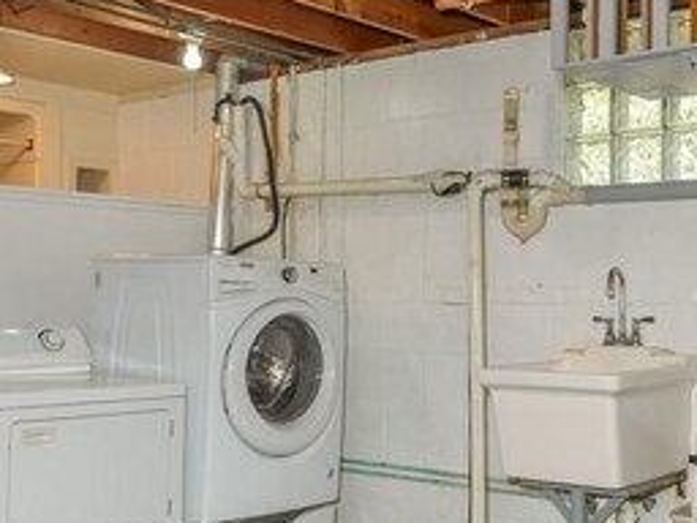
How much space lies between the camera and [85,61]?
489 cm

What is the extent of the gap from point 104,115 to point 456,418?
8.78 feet

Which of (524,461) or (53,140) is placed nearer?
(524,461)

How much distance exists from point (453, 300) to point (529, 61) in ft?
3.31

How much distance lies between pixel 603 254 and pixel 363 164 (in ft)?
4.25

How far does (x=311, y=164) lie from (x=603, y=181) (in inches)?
60.3

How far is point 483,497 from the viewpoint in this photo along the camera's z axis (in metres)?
3.62

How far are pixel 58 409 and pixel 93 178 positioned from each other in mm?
2627

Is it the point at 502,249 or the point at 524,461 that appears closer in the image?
the point at 524,461

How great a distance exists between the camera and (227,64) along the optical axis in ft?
15.2

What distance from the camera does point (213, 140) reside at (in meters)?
4.86

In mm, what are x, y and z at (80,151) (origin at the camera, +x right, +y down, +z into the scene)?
(-1364, -566, 5556)

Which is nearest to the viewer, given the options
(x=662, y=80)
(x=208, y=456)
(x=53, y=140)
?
(x=662, y=80)

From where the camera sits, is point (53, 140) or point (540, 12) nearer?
point (540, 12)

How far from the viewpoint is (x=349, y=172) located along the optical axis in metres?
4.64

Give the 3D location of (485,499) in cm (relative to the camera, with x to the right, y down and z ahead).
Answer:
(50, 86, 364)

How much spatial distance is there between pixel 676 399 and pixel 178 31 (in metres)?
2.48

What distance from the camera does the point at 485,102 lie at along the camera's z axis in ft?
13.5

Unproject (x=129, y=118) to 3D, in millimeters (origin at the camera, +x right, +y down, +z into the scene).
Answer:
(-1137, -752, 5654)

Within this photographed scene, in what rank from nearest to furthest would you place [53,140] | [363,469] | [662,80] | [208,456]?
1. [662,80]
2. [208,456]
3. [363,469]
4. [53,140]

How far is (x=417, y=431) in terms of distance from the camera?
4.28 meters

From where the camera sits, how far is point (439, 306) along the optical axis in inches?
167

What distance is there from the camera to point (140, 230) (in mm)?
4744
